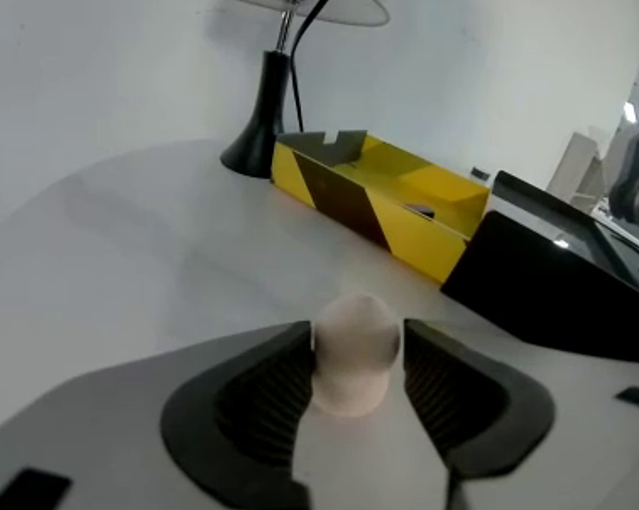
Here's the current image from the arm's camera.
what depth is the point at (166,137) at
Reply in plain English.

Depth: 37.3 cm.

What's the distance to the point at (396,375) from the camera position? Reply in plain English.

The depth is 13.5 cm.

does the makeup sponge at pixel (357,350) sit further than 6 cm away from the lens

yes

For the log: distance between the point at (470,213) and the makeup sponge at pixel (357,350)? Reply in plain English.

Straight line: 30.8 cm.

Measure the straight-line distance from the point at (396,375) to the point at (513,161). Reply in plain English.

About 95.9 cm, straight-line.

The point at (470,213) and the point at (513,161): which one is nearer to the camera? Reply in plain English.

The point at (470,213) is nearer the lens.

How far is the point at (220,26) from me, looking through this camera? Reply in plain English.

The depth is 28.1 cm.

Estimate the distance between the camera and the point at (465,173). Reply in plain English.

Maybe 54.5 cm.

